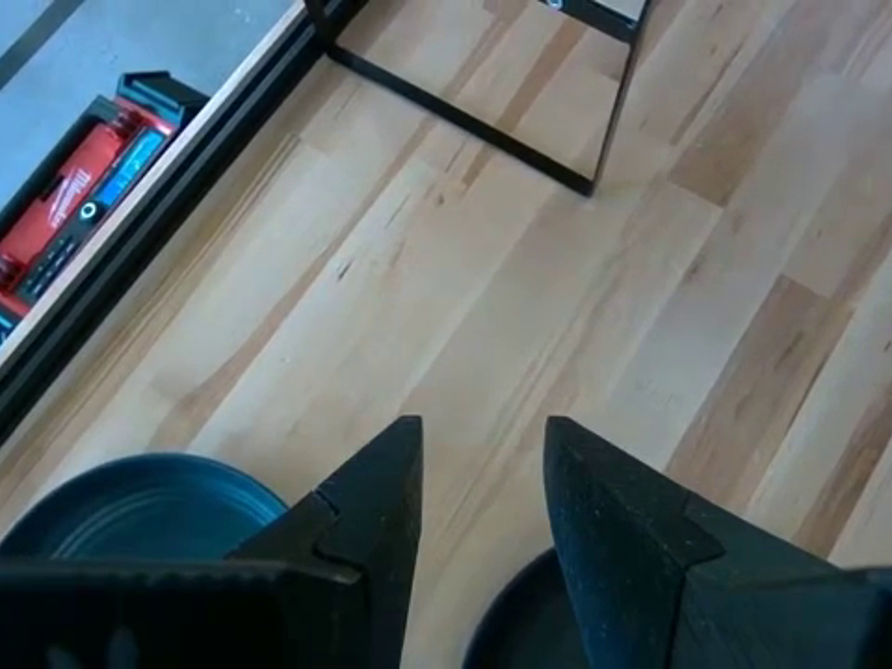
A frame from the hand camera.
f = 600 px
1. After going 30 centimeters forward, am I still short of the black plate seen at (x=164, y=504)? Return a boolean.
False
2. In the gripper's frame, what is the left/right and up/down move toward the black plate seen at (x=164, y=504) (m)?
0.156 left / 0.137 down
